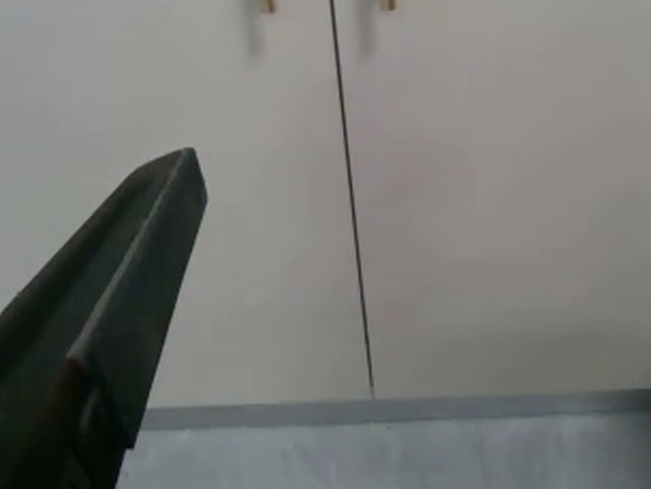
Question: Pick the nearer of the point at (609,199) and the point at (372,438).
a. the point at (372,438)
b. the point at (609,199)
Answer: b

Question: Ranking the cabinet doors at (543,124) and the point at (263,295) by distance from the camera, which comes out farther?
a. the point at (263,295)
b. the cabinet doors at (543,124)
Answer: a

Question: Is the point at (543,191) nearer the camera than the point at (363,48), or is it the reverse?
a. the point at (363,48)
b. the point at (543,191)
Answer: a

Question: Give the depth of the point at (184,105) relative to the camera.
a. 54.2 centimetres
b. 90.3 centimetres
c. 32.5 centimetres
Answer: a

